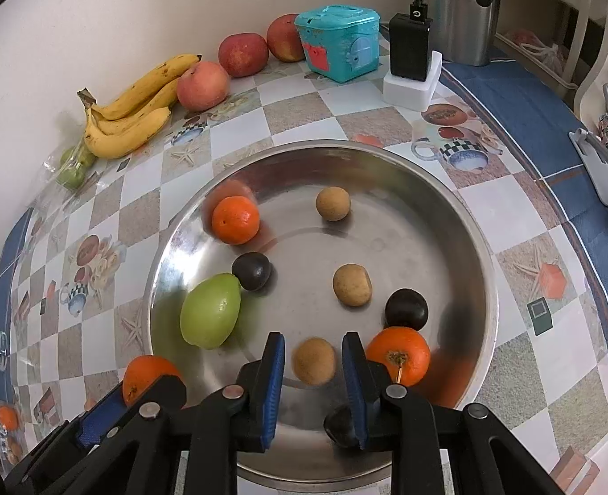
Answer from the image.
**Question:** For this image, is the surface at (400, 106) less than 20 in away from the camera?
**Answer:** yes

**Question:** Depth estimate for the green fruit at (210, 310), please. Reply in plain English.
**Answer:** It's 6 in away.

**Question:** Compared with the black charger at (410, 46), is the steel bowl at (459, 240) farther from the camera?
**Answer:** no

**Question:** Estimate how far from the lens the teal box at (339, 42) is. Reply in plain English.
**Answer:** Estimated at 9 in.

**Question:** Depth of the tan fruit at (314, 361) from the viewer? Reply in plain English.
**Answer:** 6 in from the camera.

